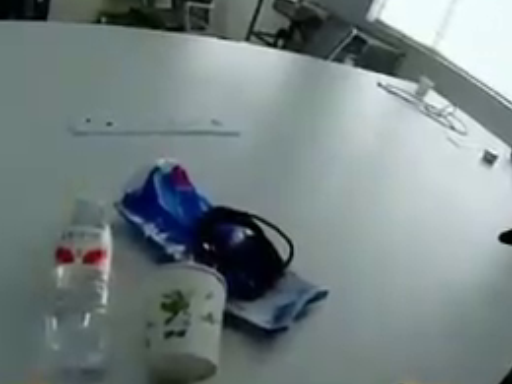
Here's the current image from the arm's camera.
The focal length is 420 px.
(1) The thin white strip is fixed in place. Closer to the camera or farther from it: which way does the white paper cup have to go to reach it?
Options: closer | farther
Solution: farther
(2) Does the white paper cup come in narrower than 1 inch?
Options: Yes | No
Solution: No
(3) Compared with the blue packet, is the thin white strip farther from the camera or closer to it?
Options: farther | closer
Solution: farther
(4) On the screen, to get to the thin white strip, which vertical direction does the white paper cup need to take?
Options: down | up
Solution: up
(5) As the frame is displayed, does the blue packet sit down or up from the thin white strip?
Options: up | down
Solution: down
